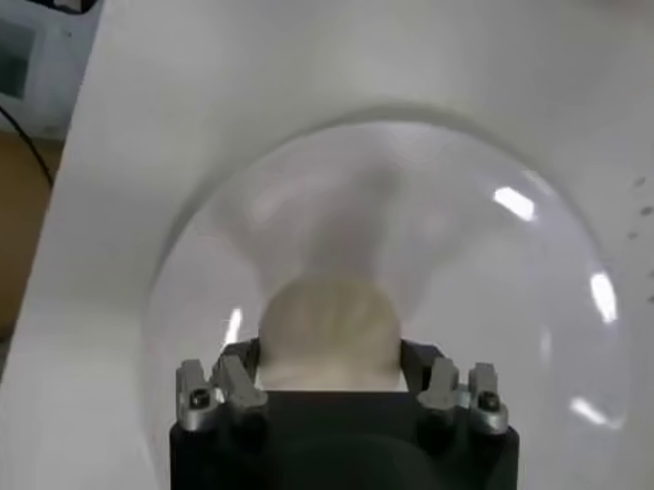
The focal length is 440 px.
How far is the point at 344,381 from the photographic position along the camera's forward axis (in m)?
0.228

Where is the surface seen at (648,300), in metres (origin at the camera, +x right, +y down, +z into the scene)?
(0.235, 0.041, 0.327)

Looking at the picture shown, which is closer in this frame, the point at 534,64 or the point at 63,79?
the point at 534,64

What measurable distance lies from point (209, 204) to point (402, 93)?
0.151 meters

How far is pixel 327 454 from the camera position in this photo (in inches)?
5.27

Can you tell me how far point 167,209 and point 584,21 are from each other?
320 mm

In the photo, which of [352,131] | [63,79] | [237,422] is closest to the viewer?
[237,422]

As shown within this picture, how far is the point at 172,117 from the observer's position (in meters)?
0.282

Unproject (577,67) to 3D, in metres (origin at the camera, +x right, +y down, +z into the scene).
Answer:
(0.178, -0.127, 0.316)

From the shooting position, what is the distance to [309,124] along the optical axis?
0.964ft

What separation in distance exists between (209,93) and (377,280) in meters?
0.167

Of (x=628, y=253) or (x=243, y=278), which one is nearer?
(x=243, y=278)

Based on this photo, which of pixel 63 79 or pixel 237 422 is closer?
pixel 237 422

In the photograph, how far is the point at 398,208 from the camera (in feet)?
0.968

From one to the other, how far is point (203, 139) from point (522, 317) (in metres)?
0.253

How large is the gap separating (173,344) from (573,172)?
11.85 inches

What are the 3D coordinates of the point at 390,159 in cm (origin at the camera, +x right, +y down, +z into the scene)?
(4.1, -5.6, 28.5)

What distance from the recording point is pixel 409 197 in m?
0.294

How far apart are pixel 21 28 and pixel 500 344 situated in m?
0.876

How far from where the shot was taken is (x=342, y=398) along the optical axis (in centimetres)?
16.5

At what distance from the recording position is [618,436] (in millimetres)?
326

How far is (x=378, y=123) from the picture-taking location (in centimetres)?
27.8

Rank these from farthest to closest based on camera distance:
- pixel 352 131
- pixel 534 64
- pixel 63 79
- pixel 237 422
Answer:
pixel 63 79 → pixel 534 64 → pixel 352 131 → pixel 237 422
